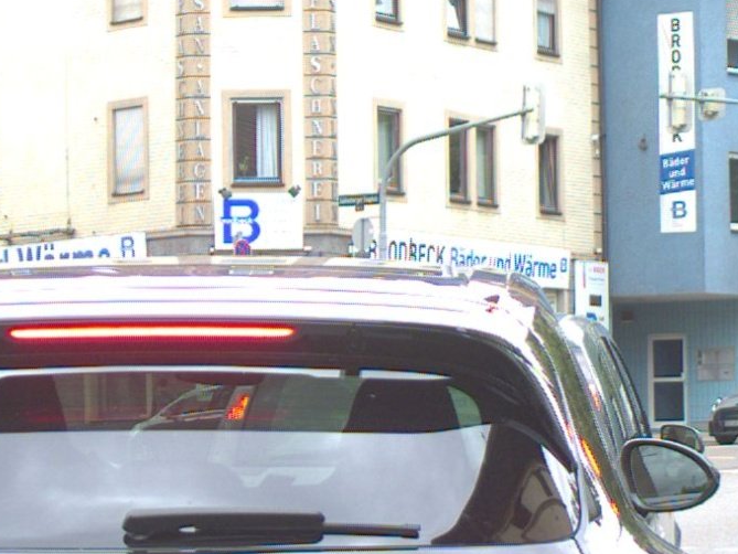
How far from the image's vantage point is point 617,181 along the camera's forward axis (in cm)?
7833

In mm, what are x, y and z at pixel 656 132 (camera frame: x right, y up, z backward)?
(5977, 2968, -79046)

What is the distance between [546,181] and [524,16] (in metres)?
3.30

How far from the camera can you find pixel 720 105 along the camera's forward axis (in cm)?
6380

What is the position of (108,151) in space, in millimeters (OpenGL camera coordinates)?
(-4944, 2365, -71686)

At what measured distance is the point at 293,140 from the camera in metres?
69.5

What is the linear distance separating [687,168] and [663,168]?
1.69 ft

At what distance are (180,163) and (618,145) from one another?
39.8 feet

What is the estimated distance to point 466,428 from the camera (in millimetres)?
5551

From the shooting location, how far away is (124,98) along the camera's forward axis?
71436 mm

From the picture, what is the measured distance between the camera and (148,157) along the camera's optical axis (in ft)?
232

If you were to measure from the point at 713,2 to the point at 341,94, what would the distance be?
1213cm

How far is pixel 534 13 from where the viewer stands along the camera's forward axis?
248 ft

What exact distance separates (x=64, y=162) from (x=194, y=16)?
4.81 metres

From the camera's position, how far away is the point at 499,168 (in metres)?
74.0

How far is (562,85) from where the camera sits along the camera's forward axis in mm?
76332

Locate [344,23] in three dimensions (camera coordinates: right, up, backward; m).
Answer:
(-0.44, 4.60, -69.29)
